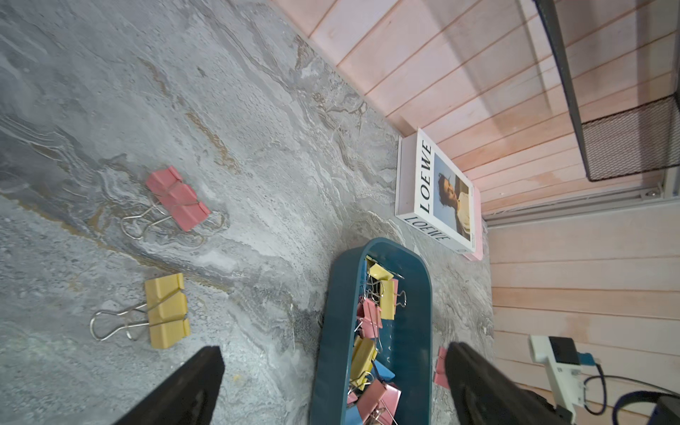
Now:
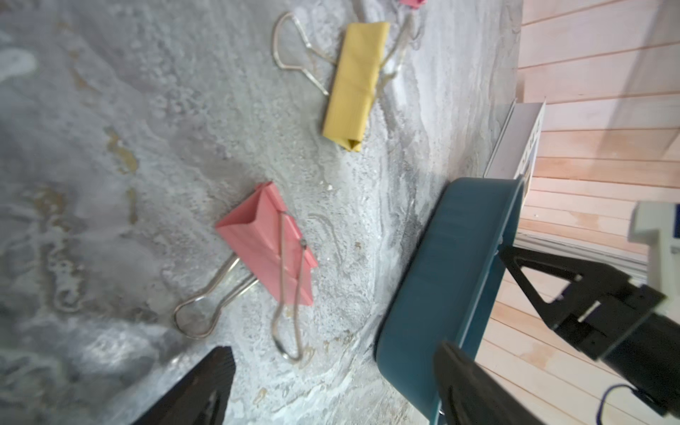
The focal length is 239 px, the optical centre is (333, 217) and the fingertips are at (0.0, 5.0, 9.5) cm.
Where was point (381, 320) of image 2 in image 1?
[307, 410]
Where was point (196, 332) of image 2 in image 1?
out of view
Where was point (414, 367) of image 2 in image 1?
out of view
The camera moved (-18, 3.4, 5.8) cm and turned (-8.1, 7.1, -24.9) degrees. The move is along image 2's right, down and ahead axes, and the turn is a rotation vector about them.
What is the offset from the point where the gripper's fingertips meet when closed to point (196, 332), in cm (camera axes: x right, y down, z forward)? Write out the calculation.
In image 1: out of view, so can't triangulate
Estimated depth ≈ 9.5 cm
Right of the camera ≈ -5.5 cm
Down from the camera ≈ 4.3 cm
From the fingertips = (right, down, depth) - fingertips = (-5.5, 4.3, 9.5) - (0.0, 5.0, 9.5) = (-5.5, -0.7, 0.0) cm
Is that point where the fingertips would close? no
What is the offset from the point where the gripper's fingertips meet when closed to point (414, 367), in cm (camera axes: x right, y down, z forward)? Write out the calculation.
In image 1: out of view, so can't triangulate
Estimated depth ≈ 18.8 cm
Right of the camera ≈ 6.4 cm
Down from the camera ≈ 11.1 cm
From the fingertips = (right, down, depth) - fingertips = (6.4, 11.1, 18.8) - (0.0, 5.0, 9.5) = (6.4, 6.1, 9.3) cm
Is that point where the fingertips would close? no
